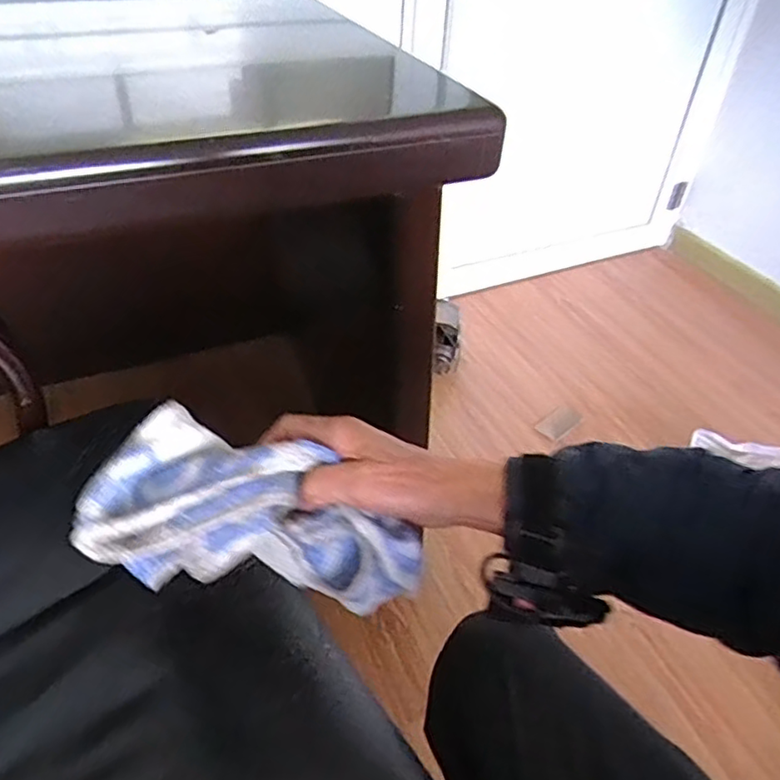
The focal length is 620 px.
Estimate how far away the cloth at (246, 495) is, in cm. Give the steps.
Edge pixels: (92, 474), (422, 573)
Physical span ≈ 22.5 cm
Apparent span = √((422 - 92)² + (573 - 474)²) = 345 px
Depth = focal length × physical span / apparent span = 620 × 22.5 / 345 = 40.4 cm
